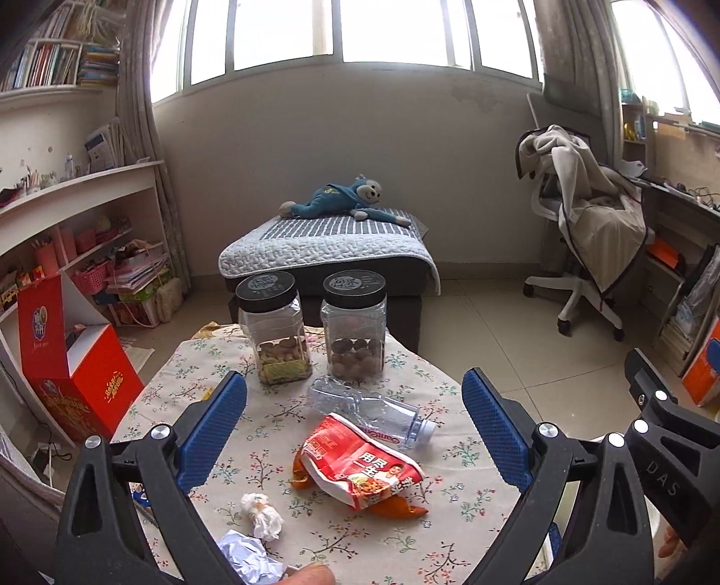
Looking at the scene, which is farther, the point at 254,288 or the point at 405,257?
the point at 405,257

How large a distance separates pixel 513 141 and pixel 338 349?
128.0 cm

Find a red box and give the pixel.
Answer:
[86, 374]

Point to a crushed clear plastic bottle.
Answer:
[365,412]

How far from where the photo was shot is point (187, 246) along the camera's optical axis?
4.105 feet

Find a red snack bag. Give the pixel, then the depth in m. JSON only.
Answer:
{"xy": [360, 466], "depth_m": 0.267}

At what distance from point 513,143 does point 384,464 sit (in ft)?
4.543

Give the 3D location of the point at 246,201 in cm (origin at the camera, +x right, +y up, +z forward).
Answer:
(-49.6, 44.6, 116.1)

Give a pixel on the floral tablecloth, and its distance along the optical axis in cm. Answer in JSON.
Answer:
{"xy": [252, 455], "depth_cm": 31.2}

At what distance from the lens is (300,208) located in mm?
910

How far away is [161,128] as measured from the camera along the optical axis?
3.095 ft

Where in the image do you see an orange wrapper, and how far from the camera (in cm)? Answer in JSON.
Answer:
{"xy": [396, 506], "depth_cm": 23.1}

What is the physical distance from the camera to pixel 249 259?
689 mm

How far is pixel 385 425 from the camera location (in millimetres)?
317

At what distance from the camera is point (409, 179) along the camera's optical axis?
1127mm

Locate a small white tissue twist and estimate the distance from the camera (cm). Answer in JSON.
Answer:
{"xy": [263, 513], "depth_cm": 21.4}

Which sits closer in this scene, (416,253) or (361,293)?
(361,293)

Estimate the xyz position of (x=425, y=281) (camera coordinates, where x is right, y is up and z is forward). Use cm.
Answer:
(17.4, 4.1, 67.4)

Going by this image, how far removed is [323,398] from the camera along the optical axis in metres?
0.362

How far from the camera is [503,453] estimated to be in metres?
0.071

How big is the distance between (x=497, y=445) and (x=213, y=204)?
139.5cm

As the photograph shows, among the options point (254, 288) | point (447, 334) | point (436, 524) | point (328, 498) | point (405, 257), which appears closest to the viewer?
point (436, 524)

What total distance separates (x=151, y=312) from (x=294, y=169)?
91.9 cm
